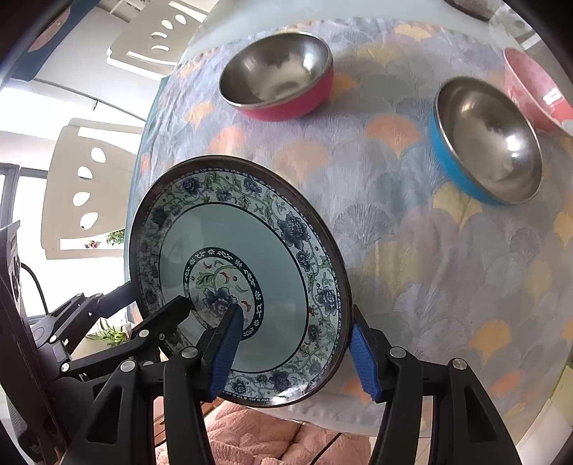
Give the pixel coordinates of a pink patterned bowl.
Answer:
[537, 89]

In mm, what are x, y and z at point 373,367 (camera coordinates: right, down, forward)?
(33, 45, 72)

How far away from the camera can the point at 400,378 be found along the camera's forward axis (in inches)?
2.37

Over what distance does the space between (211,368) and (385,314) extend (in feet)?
0.531

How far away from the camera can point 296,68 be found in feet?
0.639

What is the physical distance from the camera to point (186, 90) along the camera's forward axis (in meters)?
0.257

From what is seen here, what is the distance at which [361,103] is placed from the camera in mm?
179

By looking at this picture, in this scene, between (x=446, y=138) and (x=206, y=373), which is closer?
(x=206, y=373)

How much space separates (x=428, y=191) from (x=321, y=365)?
0.168 m

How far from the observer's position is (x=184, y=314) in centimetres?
15.9

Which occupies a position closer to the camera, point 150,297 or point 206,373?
point 206,373

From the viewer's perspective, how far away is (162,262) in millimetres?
166

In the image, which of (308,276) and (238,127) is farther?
(238,127)

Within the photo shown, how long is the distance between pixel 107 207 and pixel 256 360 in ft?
1.607

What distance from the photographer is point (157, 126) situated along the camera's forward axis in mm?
276

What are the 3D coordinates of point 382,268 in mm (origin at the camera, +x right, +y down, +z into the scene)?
(83, 15, 182)

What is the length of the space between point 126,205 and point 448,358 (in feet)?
2.075

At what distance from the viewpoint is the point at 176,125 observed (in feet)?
0.855
